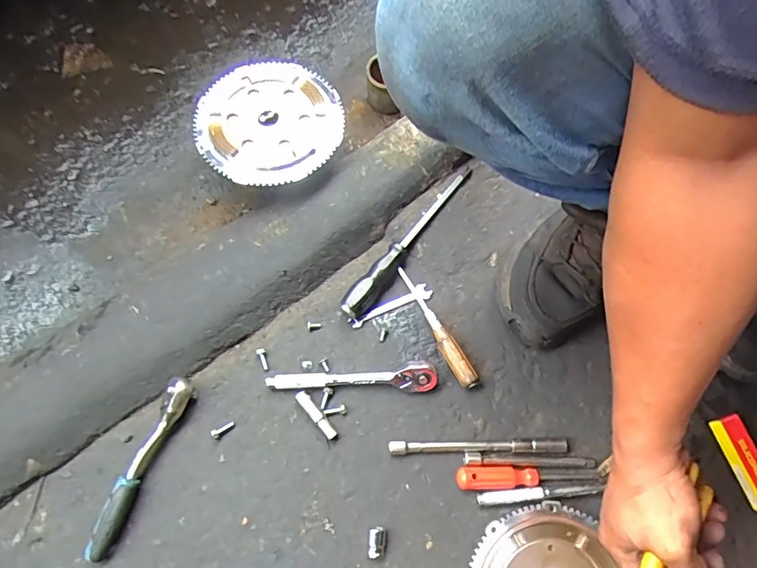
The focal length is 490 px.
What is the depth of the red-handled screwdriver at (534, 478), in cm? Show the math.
Edges: (455, 478), (598, 478)
Real size across the line of sight ~ 16.2 cm
Size in pixels = 598 - 455 = 143 px
Distance = focal length * real size / size in pixels = 490 * 16.2 / 143 = 55.5 cm
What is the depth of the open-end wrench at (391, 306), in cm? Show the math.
Edges: (351, 323), (432, 290)
Real size across the line of sight ~ 11.1 cm
Size in pixels = sqrt((432 - 351)**2 + (323 - 290)**2) = 87 px
Distance = focal length * real size / size in pixels = 490 * 11.1 / 87 = 62.5 cm
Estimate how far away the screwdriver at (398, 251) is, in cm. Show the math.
Edges: (471, 171), (342, 311)
Real size across the line of sight ~ 24.3 cm
Size in pixels = sqrt((471 - 342)**2 + (311 - 171)**2) = 190 px
Distance = focal length * real size / size in pixels = 490 * 24.3 / 190 = 62.7 cm
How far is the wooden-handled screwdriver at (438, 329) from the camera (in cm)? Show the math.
Edges: (401, 268), (474, 387)
Real size across the line of sight ~ 17.3 cm
Size in pixels = sqrt((474 - 401)**2 + (387 - 268)**2) = 140 px
Distance = focal length * real size / size in pixels = 490 * 17.3 / 140 = 60.5 cm
